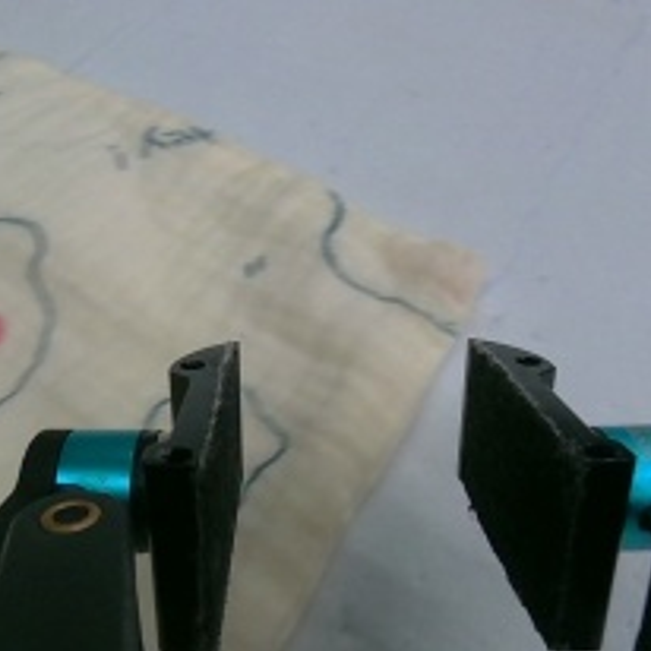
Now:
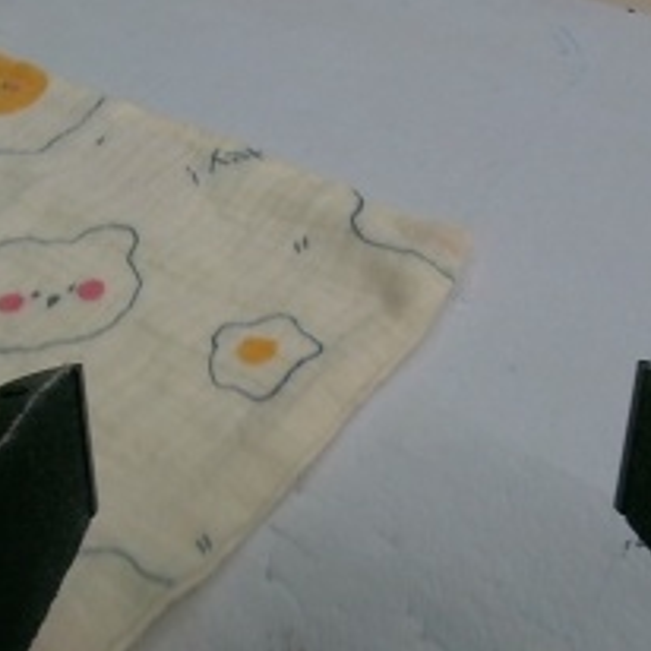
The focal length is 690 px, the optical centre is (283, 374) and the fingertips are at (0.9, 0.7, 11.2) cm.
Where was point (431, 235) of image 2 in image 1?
[427, 272]
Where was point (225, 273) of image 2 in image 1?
[161, 308]
